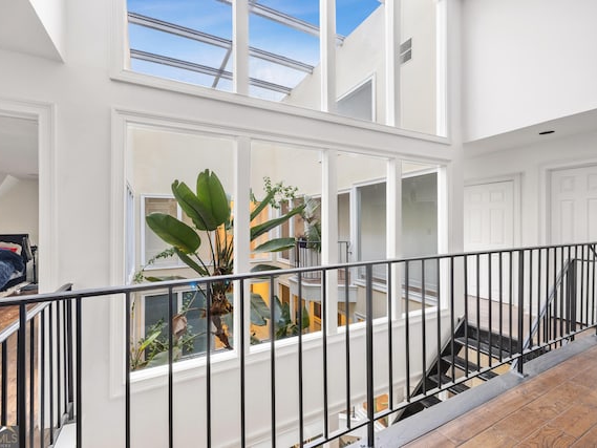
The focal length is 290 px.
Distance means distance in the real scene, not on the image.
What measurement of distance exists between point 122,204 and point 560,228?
4831 mm

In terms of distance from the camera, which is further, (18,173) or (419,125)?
(419,125)

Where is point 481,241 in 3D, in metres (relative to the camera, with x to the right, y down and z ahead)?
(2.78, 0.27, 4.59)

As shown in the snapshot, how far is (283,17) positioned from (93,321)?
305 centimetres

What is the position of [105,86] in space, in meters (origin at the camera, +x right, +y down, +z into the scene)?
(-1.29, -0.92, 1.91)

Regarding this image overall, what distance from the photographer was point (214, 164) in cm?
242

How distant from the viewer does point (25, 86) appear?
66.9 inches

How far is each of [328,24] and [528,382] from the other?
3.30 meters

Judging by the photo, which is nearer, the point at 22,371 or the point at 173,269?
the point at 22,371

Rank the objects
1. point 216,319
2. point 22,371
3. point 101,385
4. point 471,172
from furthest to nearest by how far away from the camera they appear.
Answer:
point 471,172 → point 216,319 → point 101,385 → point 22,371

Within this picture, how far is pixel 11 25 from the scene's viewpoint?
1445 mm

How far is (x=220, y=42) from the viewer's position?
2485mm

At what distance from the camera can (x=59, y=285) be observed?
1.78 m

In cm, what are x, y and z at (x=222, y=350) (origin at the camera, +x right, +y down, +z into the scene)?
(-62, 103, 236)

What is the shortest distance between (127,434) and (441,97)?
4.24 m

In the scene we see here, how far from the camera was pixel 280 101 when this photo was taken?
2.67 meters

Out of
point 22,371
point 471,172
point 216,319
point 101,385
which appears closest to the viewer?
point 22,371

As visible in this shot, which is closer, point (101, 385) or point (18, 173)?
point (101, 385)

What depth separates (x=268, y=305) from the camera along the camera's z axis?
2568 millimetres

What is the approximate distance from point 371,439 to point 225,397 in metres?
1.31

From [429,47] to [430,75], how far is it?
1.09 ft

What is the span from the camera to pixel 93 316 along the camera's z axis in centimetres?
187

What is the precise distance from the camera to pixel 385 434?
55.6 inches
